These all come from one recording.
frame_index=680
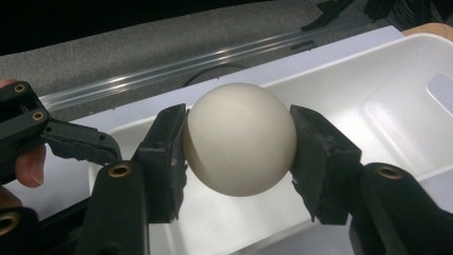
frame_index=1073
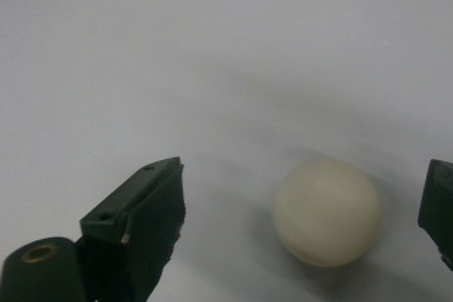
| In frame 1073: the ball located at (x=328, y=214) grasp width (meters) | 0.04 |
